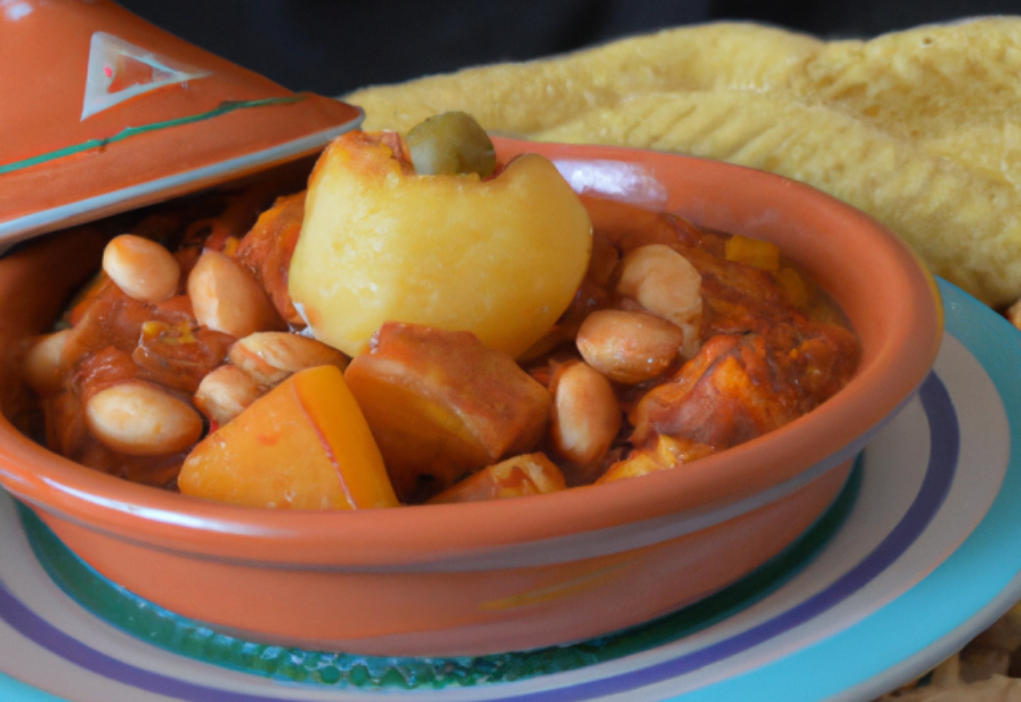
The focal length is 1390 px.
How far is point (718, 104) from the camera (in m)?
0.441
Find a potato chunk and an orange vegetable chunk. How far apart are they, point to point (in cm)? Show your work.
Potato chunk: at (436, 248), depth ≈ 29.2 cm
Orange vegetable chunk: at (294, 452), depth ≈ 26.0 cm
Gap in the image plane ≈ 4.7 cm
Depth gap = 29.2 - 26.0 = 3.2 cm
Total distance = √(gap in the image plane² + depth gap²) = √(4.7² + 3.2²) = 5.7 cm
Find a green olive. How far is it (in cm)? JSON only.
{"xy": [452, 145], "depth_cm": 29.0}
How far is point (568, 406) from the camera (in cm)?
28.2
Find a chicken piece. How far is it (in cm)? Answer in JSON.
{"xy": [747, 385], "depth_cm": 27.4}
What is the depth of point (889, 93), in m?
0.436
